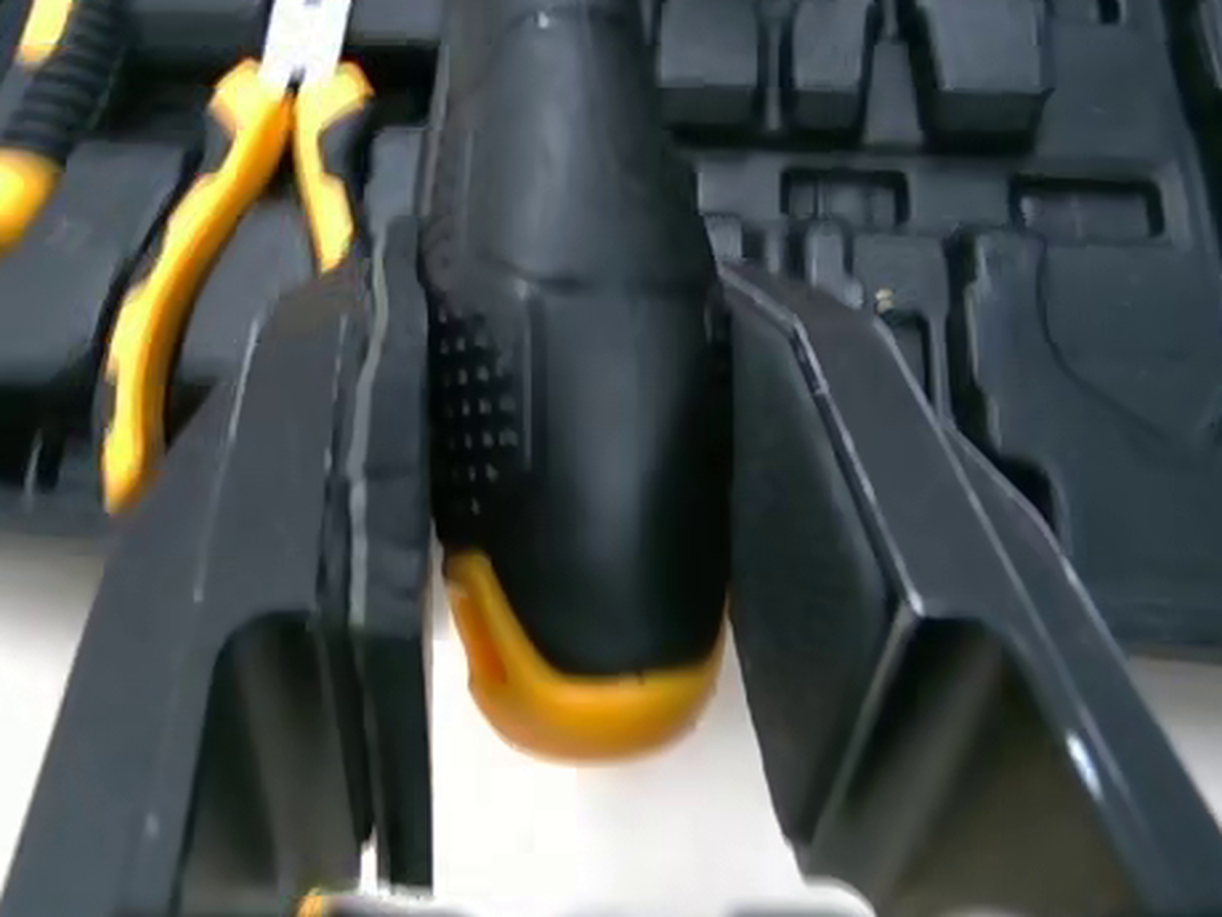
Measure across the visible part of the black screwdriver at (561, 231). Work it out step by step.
True span ≈ 2.3 cm
Endpoints: (418, 240), (702, 223)
Apparent span = sqrt((702 - 418)^2 + (240 - 223)^2) = 285 px
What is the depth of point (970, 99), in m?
0.17
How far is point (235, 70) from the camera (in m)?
0.19
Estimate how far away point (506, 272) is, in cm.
7.8
